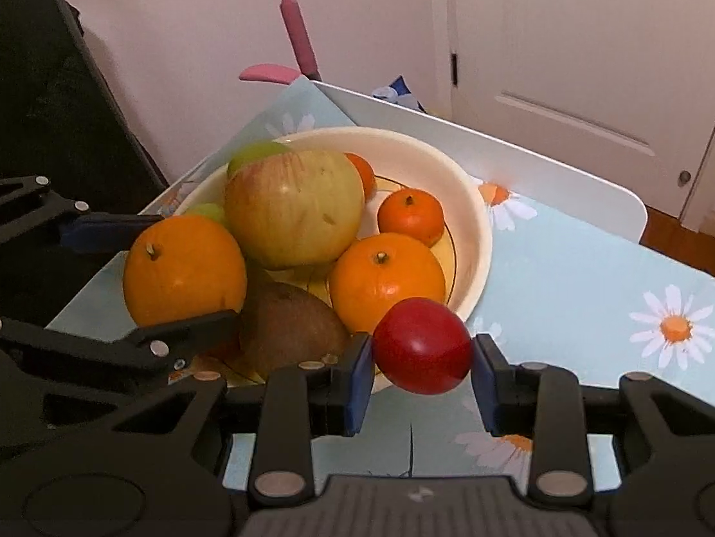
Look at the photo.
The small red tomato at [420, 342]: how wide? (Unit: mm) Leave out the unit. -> 30
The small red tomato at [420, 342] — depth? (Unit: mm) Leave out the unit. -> 134
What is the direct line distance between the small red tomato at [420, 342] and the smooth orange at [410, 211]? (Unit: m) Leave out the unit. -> 0.141
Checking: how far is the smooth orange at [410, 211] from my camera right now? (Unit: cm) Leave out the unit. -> 26.9
